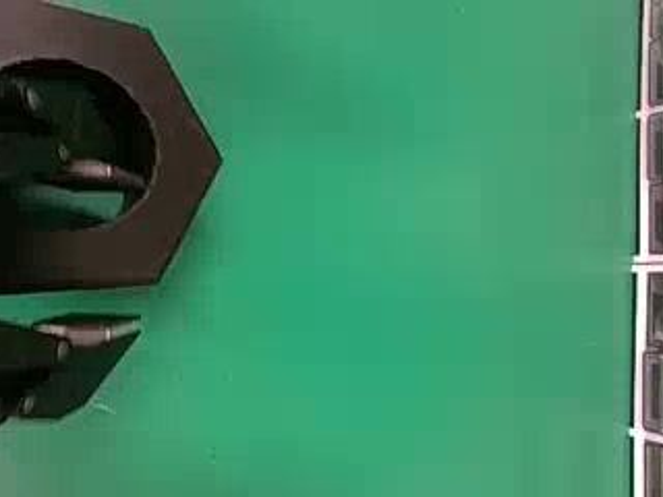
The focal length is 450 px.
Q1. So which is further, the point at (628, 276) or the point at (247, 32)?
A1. The farther one is the point at (628, 276).

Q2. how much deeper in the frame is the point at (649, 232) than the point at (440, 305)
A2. Estimated 16.0 cm.

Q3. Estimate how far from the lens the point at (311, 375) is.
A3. Estimated at 23.7 cm.

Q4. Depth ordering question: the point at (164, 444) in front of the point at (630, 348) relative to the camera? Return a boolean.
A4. True

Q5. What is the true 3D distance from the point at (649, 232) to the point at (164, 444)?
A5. approx 48.8 cm

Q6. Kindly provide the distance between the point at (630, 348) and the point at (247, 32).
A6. About 46.1 cm apart.

